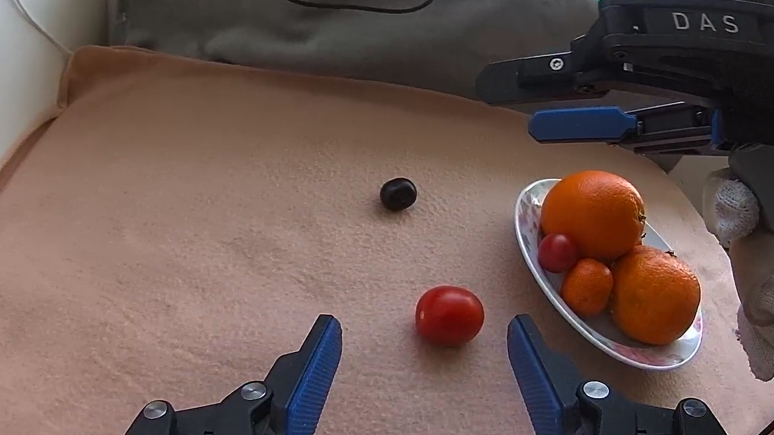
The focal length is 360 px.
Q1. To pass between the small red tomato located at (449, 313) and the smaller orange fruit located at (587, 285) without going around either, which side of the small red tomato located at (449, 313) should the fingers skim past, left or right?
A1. Right

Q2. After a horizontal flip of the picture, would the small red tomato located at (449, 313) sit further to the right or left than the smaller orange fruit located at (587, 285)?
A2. Right

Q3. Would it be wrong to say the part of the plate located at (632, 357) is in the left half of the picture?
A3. Yes

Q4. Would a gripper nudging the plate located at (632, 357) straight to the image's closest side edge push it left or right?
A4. Right

